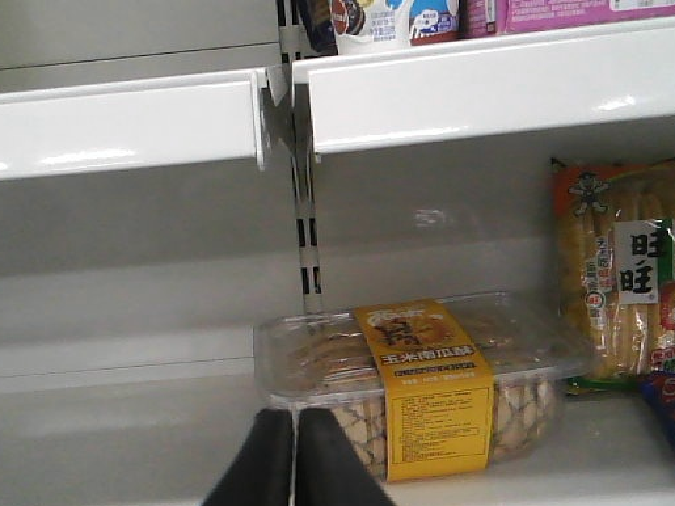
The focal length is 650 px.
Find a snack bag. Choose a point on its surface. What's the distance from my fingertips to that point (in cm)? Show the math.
Where the fingertips would meet: pixel (296, 457), depth: about 12.0 cm
Snack bag: pixel (629, 281), depth: about 55.7 cm
Ahead = object depth - fingertip depth = 55.7 - 12.0 = 43.7 cm
Right of the fingertips: about 28.4 cm
Down from the fingertips: about -4.2 cm
Straight-line distance = sqrt(ahead^2 + right^2 + down^2) = sqrt(43.7^2 + 28.4^2 + (-4.2)^2) = 52.3 cm
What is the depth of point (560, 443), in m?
0.502
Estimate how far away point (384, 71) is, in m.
0.218
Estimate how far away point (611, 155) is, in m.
0.583
